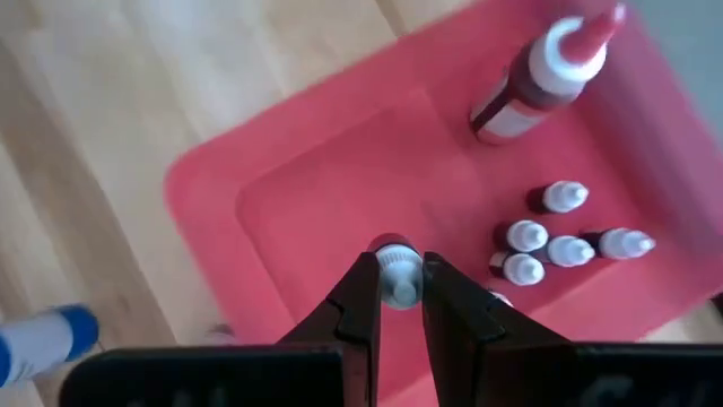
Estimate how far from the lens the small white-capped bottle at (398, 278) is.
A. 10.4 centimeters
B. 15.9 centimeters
A

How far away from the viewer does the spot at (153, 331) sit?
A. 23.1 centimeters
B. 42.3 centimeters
A

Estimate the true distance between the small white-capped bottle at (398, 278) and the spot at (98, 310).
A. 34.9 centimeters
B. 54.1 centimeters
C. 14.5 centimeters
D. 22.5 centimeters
D

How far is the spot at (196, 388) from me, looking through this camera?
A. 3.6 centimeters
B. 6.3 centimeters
A

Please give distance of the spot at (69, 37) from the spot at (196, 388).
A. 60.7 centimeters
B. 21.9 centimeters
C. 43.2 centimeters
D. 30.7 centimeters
D

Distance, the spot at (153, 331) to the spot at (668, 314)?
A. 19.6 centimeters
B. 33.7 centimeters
B

